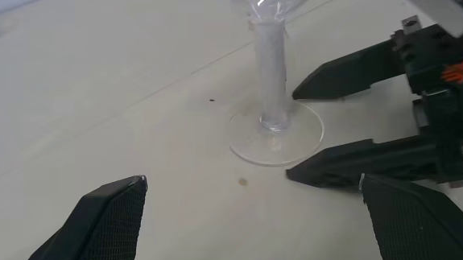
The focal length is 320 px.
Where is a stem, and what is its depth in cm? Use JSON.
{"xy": [270, 34], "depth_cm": 16.1}
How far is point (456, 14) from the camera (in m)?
0.12
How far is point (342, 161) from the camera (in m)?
0.16
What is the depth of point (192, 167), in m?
0.20
